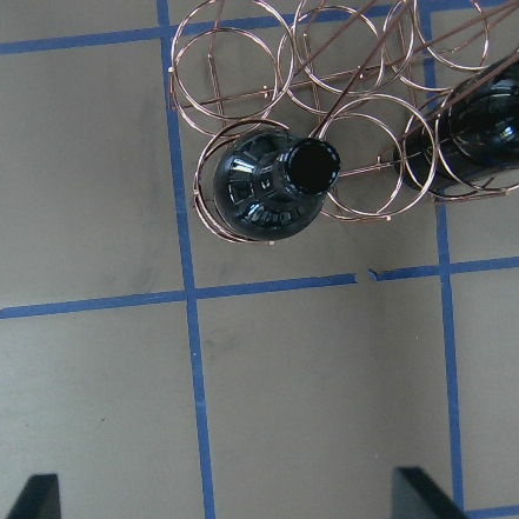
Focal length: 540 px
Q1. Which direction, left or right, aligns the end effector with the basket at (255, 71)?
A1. Right.

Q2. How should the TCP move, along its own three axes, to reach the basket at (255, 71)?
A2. 0.054m right, 0.219m up and 0.356m forward.

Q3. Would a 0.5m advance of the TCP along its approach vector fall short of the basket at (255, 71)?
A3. No.

